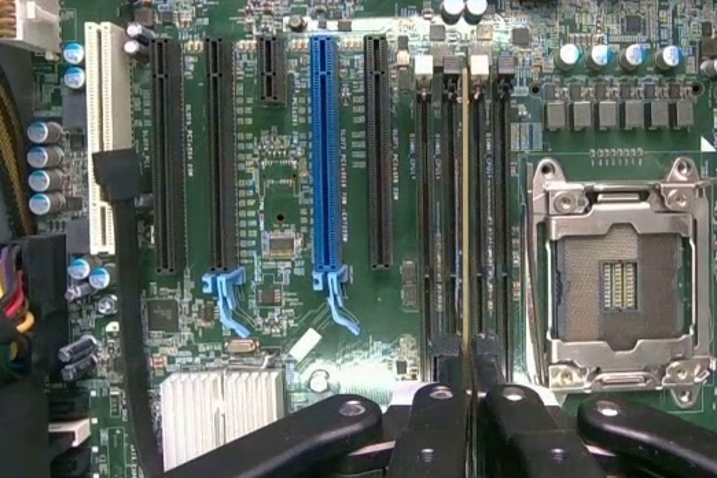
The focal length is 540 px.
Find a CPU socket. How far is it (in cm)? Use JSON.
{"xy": [621, 246], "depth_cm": 21.6}
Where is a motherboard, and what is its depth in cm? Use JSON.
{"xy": [407, 142], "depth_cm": 21.5}
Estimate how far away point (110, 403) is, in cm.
21.3
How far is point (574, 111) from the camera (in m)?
0.213
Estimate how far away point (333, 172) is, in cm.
20.9
